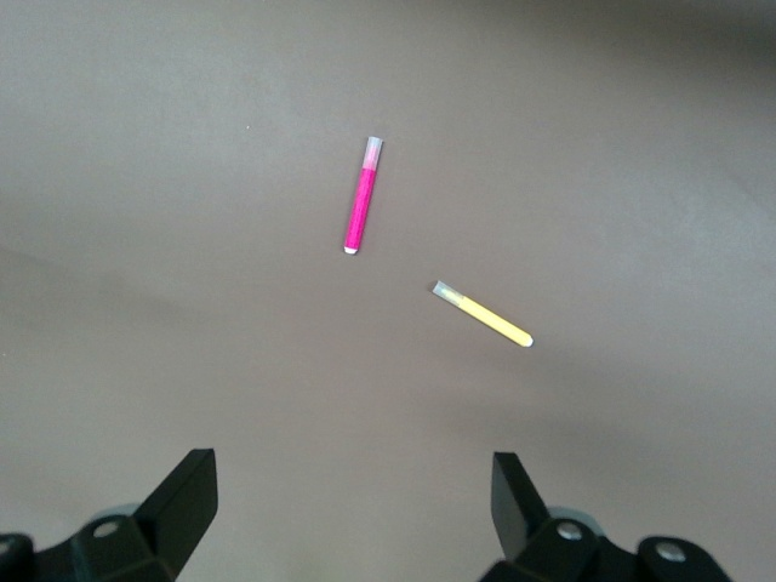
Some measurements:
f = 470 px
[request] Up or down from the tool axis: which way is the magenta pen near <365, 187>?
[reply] up
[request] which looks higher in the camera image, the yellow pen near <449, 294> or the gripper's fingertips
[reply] the yellow pen near <449, 294>
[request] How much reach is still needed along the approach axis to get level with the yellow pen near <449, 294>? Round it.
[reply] 39 cm
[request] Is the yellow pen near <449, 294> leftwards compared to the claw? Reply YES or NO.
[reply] NO
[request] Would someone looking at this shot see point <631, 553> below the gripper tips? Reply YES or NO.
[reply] YES
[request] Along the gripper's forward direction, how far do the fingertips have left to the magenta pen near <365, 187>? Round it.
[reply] 39 cm
